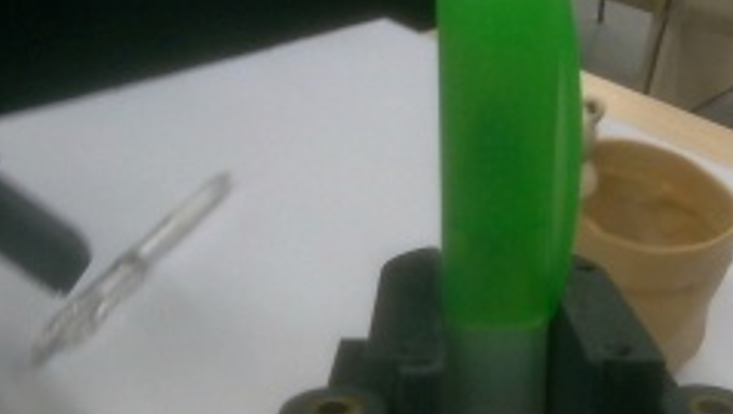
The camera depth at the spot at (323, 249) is 13.3 in.
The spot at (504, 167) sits 3.0 in from the camera.
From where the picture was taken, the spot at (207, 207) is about 14.5 in away.
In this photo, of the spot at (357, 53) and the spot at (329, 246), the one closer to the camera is the spot at (329, 246).
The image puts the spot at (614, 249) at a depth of 8.5 in.
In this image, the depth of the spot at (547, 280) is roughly 3.1 in.
